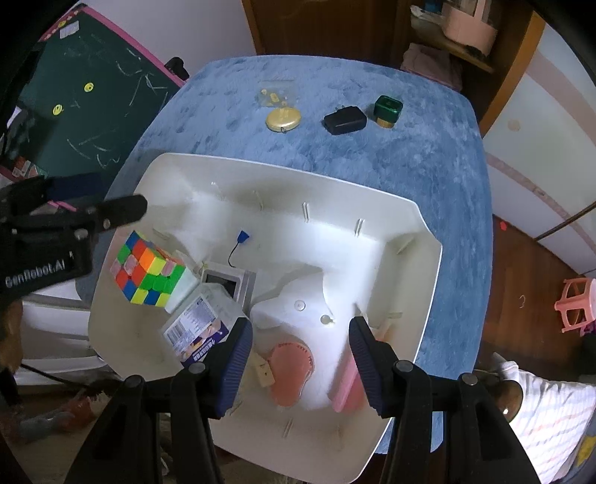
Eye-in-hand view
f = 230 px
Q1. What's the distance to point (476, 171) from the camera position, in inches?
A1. Around 10.2 inches.

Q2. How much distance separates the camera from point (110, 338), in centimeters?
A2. It's roughly 20.0 centimeters from the lens.

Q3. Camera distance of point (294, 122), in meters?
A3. The camera is 0.291 meters from point (294, 122).

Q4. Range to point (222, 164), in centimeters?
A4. It's about 20.5 centimeters away.

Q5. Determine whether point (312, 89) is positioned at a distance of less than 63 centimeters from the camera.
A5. yes

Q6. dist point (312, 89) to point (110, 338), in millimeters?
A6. They're about 494 millimeters apart.

